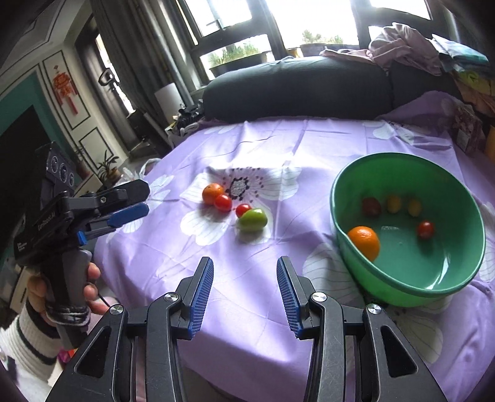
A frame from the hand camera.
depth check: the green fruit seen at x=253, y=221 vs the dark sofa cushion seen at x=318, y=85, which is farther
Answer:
The dark sofa cushion
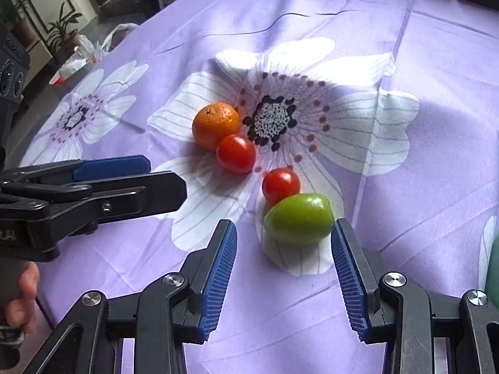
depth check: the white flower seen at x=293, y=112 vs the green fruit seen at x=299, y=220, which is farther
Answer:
The white flower
